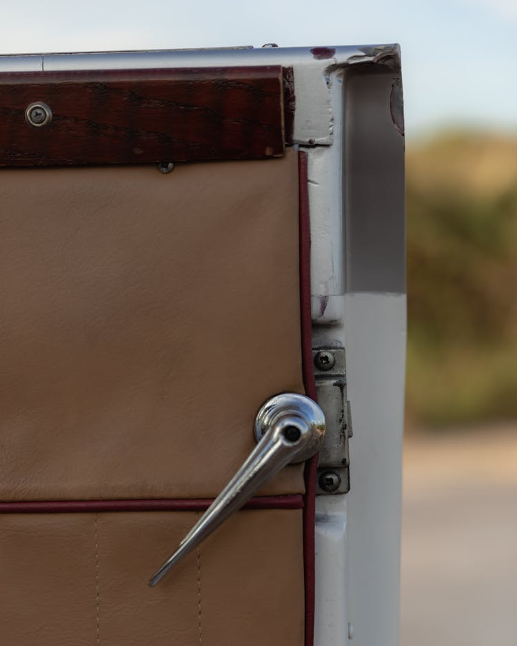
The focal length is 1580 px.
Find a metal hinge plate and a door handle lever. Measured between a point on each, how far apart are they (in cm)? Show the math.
Metal hinge plate: at (334, 420), depth ≈ 80.6 cm
Door handle lever: at (270, 453), depth ≈ 76.8 cm
Difference in the image plane ≈ 3.6 cm
Depth difference = 80.6 − 76.8 = 3.8 cm
Total distance = √(difference in the image plane² + depth difference²) = √(3.6² + 3.8²) = 5.2 cm
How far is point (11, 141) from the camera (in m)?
0.799
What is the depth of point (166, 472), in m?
0.783
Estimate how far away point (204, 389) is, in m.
0.782
